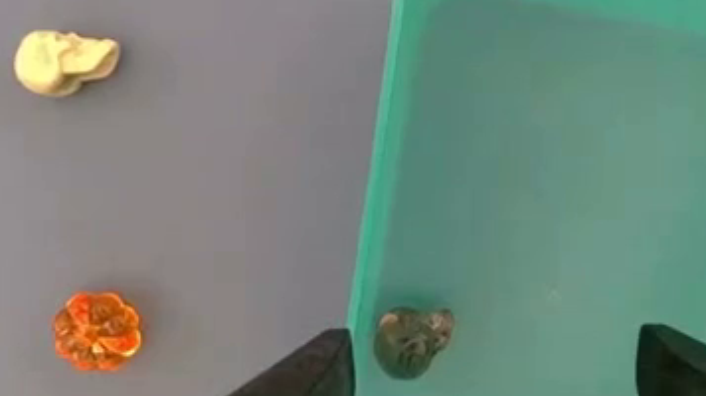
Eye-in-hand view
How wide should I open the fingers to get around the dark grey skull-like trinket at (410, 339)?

Measured across, the dark grey skull-like trinket at (410, 339) comes to 2.3 cm.

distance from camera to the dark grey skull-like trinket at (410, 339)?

The dark grey skull-like trinket at (410, 339) is at a depth of 19.4 cm.

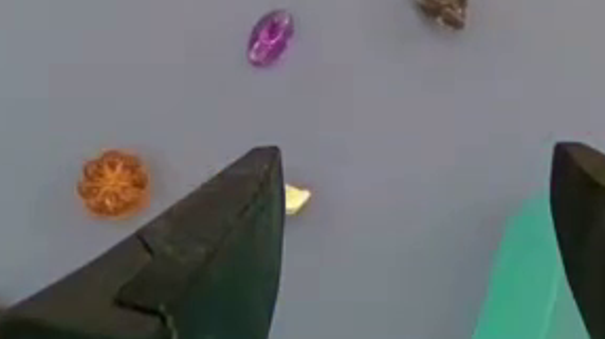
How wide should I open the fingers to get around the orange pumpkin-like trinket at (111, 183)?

Measured across, the orange pumpkin-like trinket at (111, 183) comes to 2.4 cm.

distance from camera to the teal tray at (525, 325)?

The teal tray at (525, 325) is at a depth of 21.5 cm.

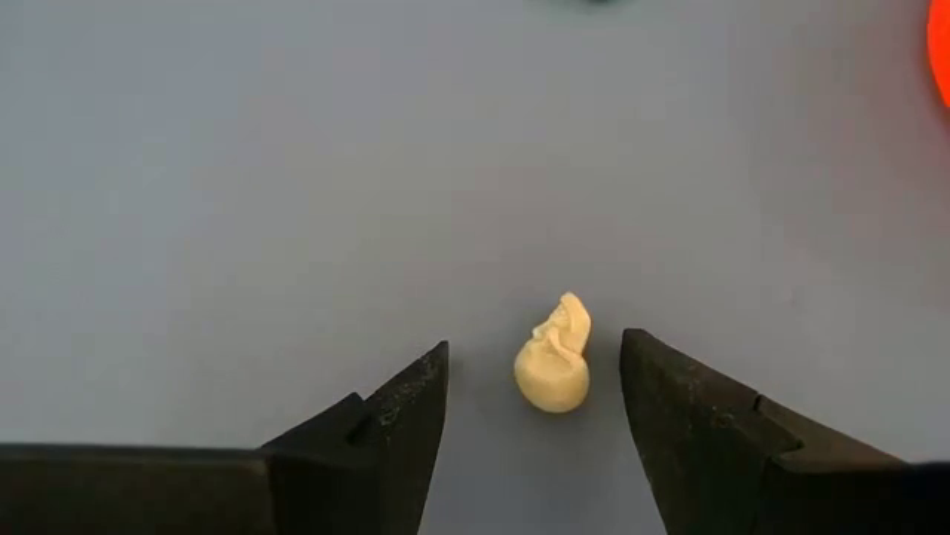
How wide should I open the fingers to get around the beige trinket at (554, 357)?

Measured across, the beige trinket at (554, 357) comes to 1.4 cm.

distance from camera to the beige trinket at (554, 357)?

The beige trinket at (554, 357) is at a depth of 9.7 cm.

